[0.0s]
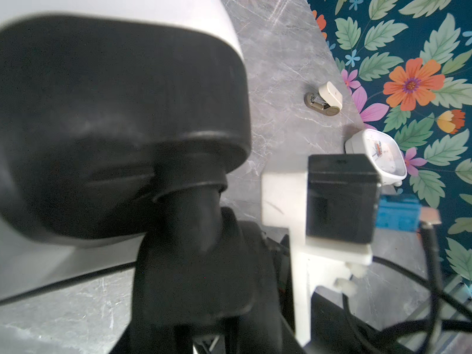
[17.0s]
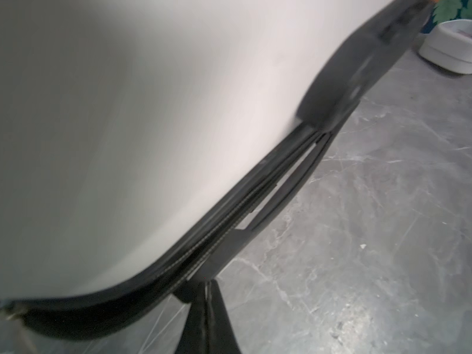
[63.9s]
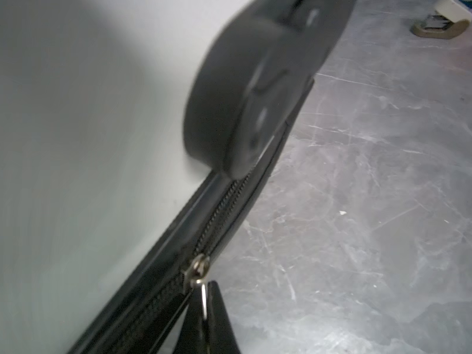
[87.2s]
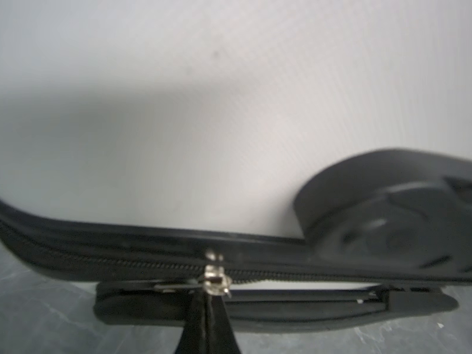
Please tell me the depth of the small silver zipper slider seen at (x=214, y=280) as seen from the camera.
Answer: The picture puts the small silver zipper slider seen at (x=214, y=280) at a depth of 77 mm.
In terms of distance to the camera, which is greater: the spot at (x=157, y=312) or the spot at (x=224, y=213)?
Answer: Of the spot at (x=157, y=312) and the spot at (x=224, y=213), the more distant from the viewpoint is the spot at (x=157, y=312).
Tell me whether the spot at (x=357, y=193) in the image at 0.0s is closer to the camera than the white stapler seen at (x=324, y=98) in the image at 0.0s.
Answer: Yes.
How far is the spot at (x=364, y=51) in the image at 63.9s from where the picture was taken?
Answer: The estimated depth of the spot at (x=364, y=51) in the image at 63.9s from the camera is 349 mm.
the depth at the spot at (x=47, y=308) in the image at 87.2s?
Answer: The distance from the camera to the spot at (x=47, y=308) in the image at 87.2s comes out to 128 mm.
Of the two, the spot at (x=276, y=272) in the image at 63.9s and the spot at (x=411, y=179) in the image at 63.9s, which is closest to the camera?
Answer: Of the spot at (x=276, y=272) in the image at 63.9s and the spot at (x=411, y=179) in the image at 63.9s, nearest the camera position is the spot at (x=276, y=272) in the image at 63.9s.
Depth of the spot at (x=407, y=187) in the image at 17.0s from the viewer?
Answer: The spot at (x=407, y=187) in the image at 17.0s is at a depth of 259 mm.
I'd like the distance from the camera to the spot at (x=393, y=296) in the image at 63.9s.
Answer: The spot at (x=393, y=296) in the image at 63.9s lies at roughly 184 mm from the camera.
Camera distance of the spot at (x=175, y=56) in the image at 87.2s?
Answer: Measured from the camera, the spot at (x=175, y=56) in the image at 87.2s is 39 mm away.
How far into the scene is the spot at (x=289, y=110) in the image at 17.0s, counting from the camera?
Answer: The distance between the lens and the spot at (x=289, y=110) in the image at 17.0s is 76 mm.
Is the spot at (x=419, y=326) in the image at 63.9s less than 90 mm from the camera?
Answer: No.
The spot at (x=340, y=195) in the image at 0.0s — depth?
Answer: Measured from the camera, the spot at (x=340, y=195) in the image at 0.0s is 92 mm away.
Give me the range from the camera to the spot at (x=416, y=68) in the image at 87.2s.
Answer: The spot at (x=416, y=68) in the image at 87.2s is at a depth of 48 mm.
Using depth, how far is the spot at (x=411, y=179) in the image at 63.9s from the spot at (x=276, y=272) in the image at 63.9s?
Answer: The spot at (x=411, y=179) in the image at 63.9s and the spot at (x=276, y=272) in the image at 63.9s sit about 184 mm from each other.
